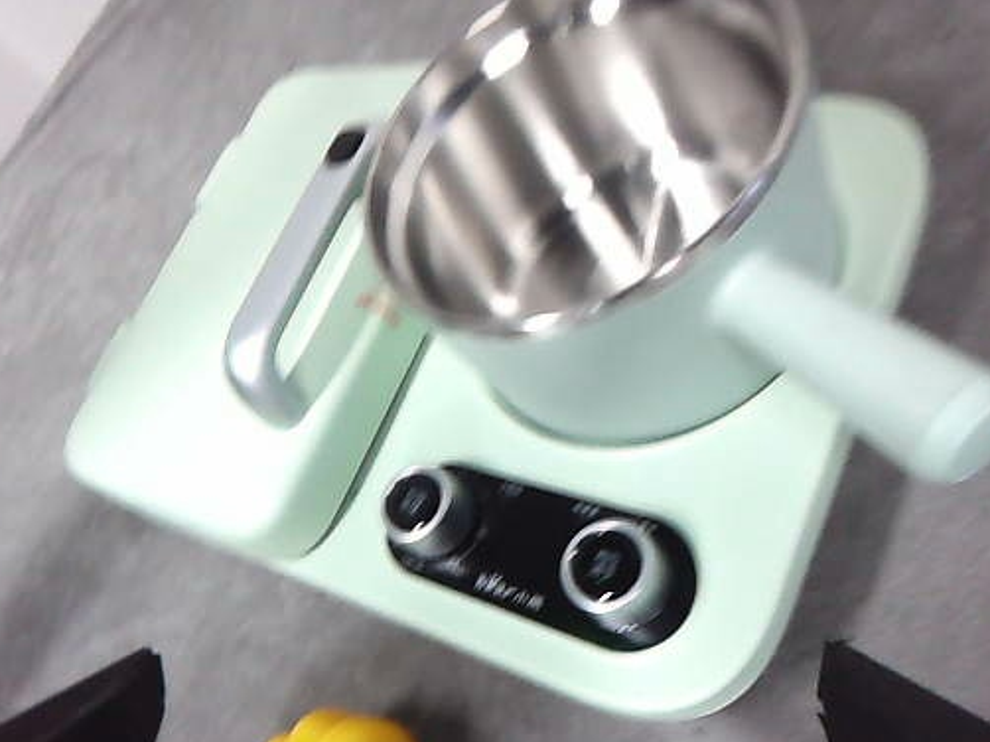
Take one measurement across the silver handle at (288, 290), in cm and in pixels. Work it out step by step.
Actual size ≈ 11.0 cm
Opposite edges: (257, 410), (322, 160)
Apparent size = sqrt((322 - 257)^2 + (410 - 160)^2) = 258 px
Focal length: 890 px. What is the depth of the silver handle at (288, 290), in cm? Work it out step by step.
Depth = focal length * actual size / apparent size = 890 * 11.0 / 258 = 37.9 cm
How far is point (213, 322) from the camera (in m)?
0.426
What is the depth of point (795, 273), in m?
0.268
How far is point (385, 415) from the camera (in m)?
0.390
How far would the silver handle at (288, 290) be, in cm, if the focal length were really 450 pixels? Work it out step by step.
Depth = focal length * actual size / apparent size = 450 * 11.0 / 258 = 19.2 cm
